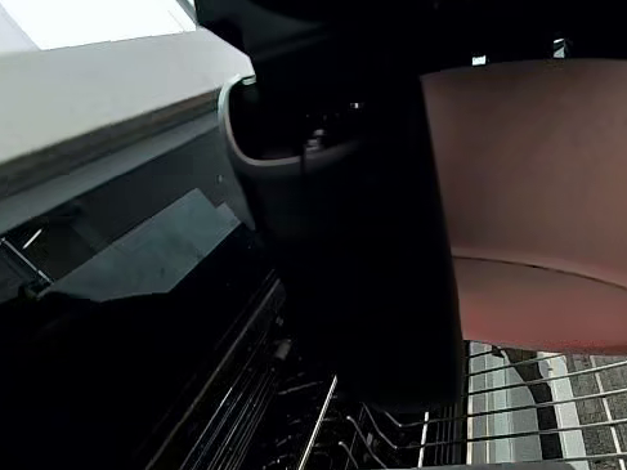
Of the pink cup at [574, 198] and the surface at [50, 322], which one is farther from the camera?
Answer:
My answer is the surface at [50, 322].
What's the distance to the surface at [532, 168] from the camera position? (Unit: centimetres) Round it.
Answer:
It's about 6 cm away.
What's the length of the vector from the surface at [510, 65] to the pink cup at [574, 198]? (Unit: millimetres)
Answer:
Around 25 mm.
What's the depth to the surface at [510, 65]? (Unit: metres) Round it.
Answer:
Roughly 0.07 m from the viewpoint.
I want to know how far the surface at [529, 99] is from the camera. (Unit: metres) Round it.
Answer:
Somewhere near 0.06 m.
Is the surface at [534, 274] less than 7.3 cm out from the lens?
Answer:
No.
